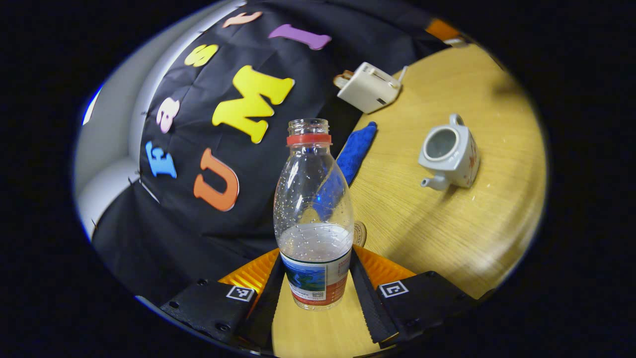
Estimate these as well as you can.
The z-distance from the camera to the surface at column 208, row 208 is 25.6 inches.
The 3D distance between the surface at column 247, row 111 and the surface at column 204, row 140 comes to 10.6 inches.
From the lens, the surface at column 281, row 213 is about 3.7 inches away.
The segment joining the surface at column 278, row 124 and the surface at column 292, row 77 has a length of 9.3 inches.
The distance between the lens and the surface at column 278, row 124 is 22.2 inches.
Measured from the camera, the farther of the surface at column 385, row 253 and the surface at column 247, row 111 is the surface at column 247, row 111.
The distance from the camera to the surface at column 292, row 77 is 19.8 inches.
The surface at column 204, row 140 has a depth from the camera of 22.6 inches.
